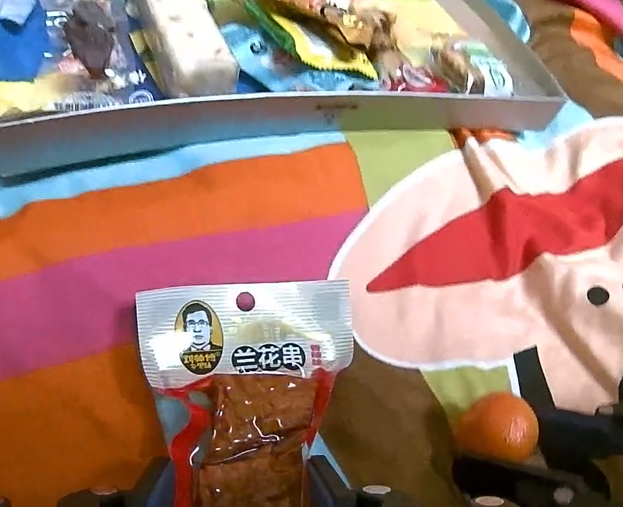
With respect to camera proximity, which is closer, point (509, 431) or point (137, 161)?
point (509, 431)

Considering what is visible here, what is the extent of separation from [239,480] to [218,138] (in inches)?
6.39

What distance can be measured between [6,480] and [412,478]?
0.150 metres

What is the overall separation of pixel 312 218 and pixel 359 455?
4.47 inches

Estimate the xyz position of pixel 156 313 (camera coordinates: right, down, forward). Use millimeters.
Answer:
(-54, 20, 174)

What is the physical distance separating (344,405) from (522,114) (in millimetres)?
229

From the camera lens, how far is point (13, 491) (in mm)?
139

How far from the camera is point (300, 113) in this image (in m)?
0.250

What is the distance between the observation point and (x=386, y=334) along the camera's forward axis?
24.2 cm

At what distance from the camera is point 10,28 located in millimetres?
245

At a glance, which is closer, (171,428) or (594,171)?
(171,428)

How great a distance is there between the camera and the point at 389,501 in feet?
0.316

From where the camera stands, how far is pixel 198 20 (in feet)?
0.811

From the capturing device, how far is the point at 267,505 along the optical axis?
14.0 centimetres

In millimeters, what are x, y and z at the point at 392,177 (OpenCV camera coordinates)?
(43, -41, 276)

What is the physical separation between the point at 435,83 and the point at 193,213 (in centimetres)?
16.3

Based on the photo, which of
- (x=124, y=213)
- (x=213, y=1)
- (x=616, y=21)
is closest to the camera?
(x=124, y=213)

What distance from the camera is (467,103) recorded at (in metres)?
0.287

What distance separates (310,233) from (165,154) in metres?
0.080

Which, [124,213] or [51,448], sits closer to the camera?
[51,448]

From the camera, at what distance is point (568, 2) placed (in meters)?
0.398

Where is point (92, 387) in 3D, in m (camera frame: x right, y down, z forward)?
(-0.081, 0.048, 0.176)

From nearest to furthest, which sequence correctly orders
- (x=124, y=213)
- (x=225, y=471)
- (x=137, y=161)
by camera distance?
(x=225, y=471) < (x=124, y=213) < (x=137, y=161)
